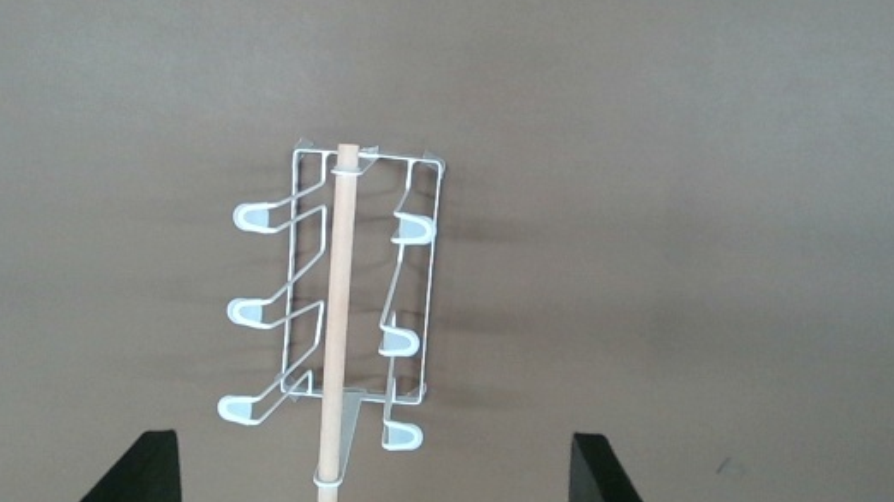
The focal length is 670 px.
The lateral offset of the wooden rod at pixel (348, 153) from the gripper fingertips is 3 centimetres to the left.
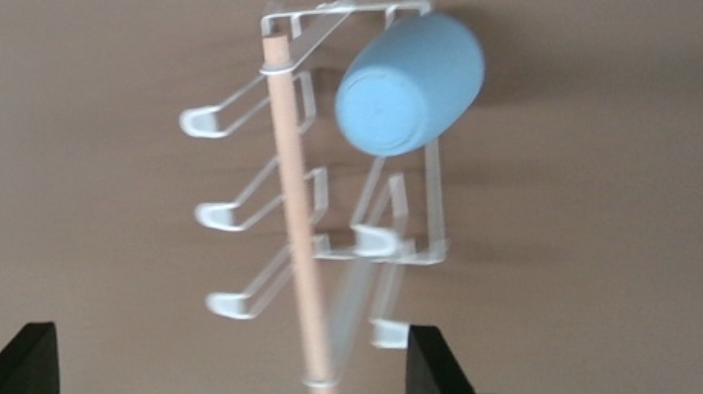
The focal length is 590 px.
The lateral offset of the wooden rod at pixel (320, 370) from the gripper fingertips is 4 centimetres to the right.
